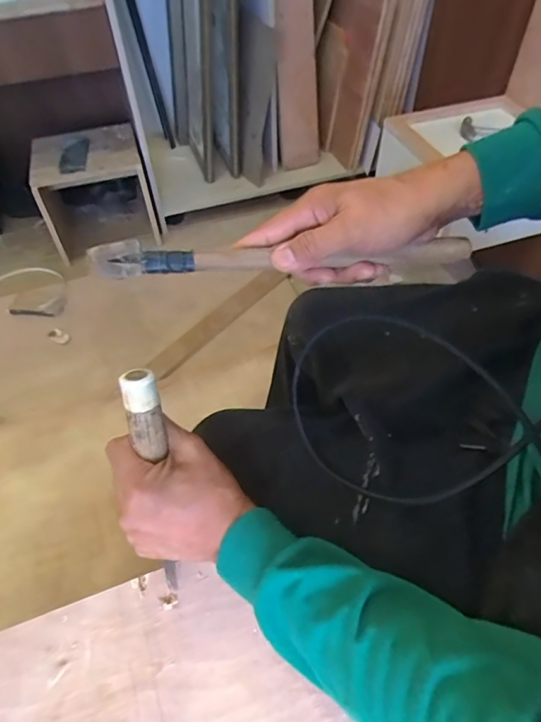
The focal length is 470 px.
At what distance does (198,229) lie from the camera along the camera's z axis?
1.761m

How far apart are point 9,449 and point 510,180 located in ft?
3.742

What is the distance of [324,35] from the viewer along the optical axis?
67.31 inches

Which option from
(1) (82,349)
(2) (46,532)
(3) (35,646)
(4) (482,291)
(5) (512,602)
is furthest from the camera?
(1) (82,349)

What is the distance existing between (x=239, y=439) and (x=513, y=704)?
0.309 m

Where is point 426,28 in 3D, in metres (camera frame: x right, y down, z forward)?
(0.511, -1.085, 1.543)

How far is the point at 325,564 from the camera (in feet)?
1.062

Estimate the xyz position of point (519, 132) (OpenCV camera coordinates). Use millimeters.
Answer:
(182, -167, 345)

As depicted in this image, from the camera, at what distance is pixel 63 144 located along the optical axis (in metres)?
1.524

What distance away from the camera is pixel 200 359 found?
1.325m

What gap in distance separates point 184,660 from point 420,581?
22.7 centimetres

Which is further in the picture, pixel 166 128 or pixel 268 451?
pixel 166 128

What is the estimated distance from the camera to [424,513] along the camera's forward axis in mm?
361

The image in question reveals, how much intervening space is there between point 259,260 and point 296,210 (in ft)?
0.157

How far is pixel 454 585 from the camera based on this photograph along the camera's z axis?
13.21 inches

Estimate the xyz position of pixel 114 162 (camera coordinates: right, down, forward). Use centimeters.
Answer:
(-48.3, -61.4, 146.4)

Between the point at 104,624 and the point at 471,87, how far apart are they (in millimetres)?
1482

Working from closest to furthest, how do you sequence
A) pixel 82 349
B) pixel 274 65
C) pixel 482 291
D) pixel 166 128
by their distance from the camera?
1. pixel 482 291
2. pixel 82 349
3. pixel 274 65
4. pixel 166 128

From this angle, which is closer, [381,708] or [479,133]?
[381,708]

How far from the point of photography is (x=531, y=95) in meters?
1.188

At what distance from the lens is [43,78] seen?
4.322 ft

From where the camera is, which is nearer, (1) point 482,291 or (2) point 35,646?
(2) point 35,646

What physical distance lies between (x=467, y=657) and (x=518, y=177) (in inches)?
12.56
